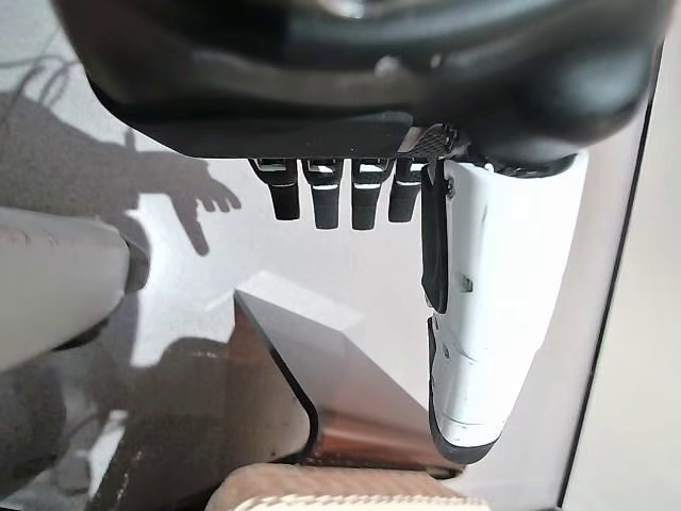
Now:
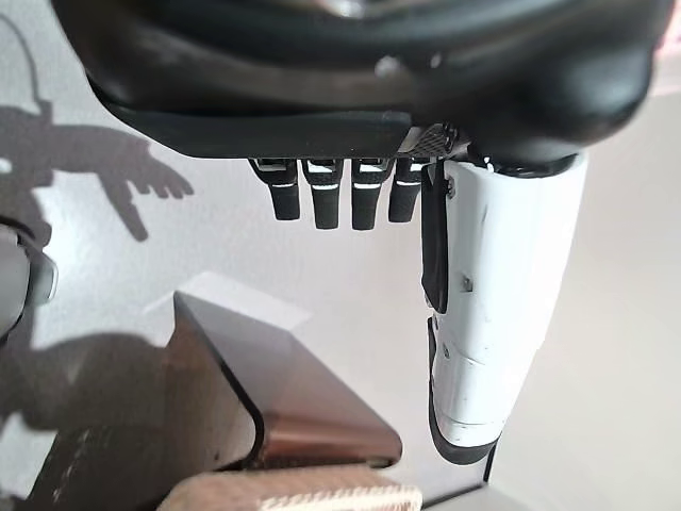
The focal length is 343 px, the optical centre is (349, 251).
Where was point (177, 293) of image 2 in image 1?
[236, 291]
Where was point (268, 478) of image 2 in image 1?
[323, 475]
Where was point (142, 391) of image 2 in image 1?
[204, 384]
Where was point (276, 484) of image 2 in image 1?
[330, 482]
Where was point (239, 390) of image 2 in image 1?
[294, 384]
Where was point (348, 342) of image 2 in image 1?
[402, 346]
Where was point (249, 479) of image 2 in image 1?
[303, 474]
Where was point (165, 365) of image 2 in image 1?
[226, 360]
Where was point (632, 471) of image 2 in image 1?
out of view
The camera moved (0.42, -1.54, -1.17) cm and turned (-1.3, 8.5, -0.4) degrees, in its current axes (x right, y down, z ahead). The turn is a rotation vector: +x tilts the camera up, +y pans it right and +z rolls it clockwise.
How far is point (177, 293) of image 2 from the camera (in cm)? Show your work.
In image 1: (236, 291)
Lens distortion: small
Without the rotation = (236, 291) rotated by (1.3, -8.5, 0.4) degrees = (176, 284)
Shift in y = 284 - 293 = -9 px, too small to triangulate
Estimated depth: about 60.2 cm
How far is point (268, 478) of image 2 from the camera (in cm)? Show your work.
In image 1: (323, 475)
Lens distortion: small
Without the rotation = (323, 475) rotated by (1.3, -8.5, 0.4) degrees = (270, 469)
Shift in y = 469 - 478 = -9 px, too small to triangulate
Estimated depth: about 31.9 cm
